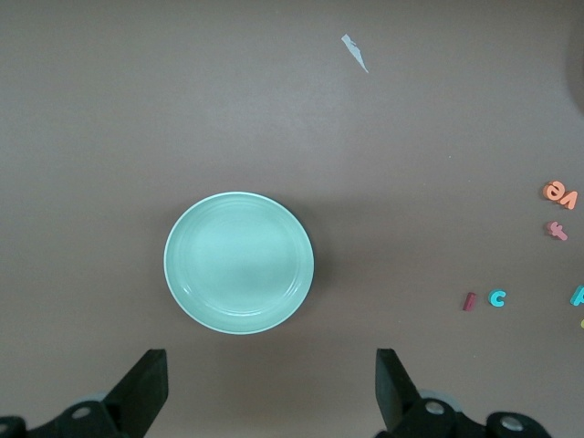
<question>Given point x=220, y=62 and point x=460, y=368, return the one closer to the camera. Reply in plain English.</question>
<answer>That would be point x=220, y=62.</answer>
<question>How far does point x=331, y=224 lie from the point of view of this shot, in centimetres? Round it. Reply in plain English.</question>
<answer>49 cm, roughly.</answer>
<question>What's the camera's distance to the green plate at x=239, y=261, in centimetres? Round it. Reply in plain English.</question>
<answer>The green plate at x=239, y=261 sits about 49 cm away.</answer>
<question>Could you tell me how far apart point x=460, y=368 and the green plate at x=239, y=261 really are, in centimetres? Round it. Reply in plain English.</question>
<answer>Somewhere around 37 cm.</answer>
